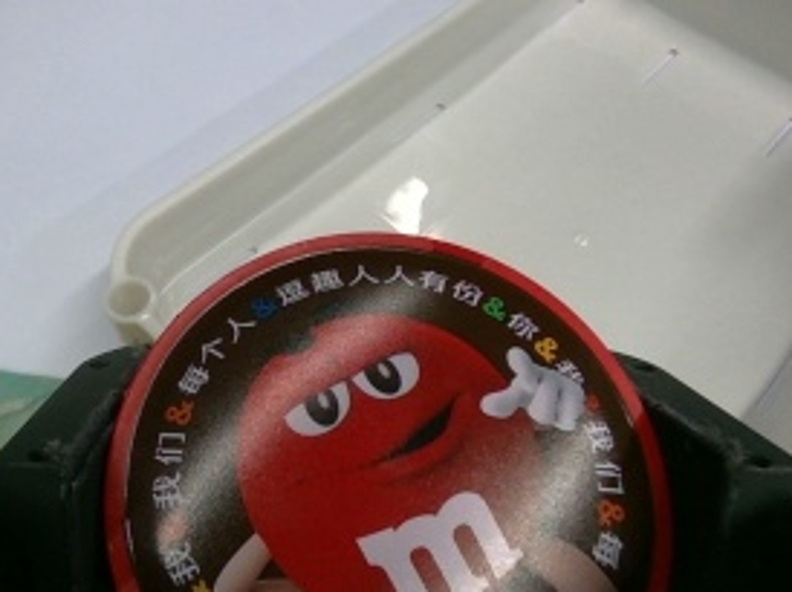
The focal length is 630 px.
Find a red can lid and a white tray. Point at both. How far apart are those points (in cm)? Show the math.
Red can lid: at (388, 489), depth ≈ 7.1 cm
White tray: at (660, 148), depth ≈ 27.9 cm
Gap across the image ≈ 18.2 cm
Depth gap = 27.9 - 7.1 = 20.8 cm
Total distance = sqrt(gap across the image^2 + depth gap^2) = sqrt(18.2^2 + 20.8^2) = 27.6 cm
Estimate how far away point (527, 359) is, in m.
0.077
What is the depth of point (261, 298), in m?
0.077
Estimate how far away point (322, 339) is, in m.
0.077
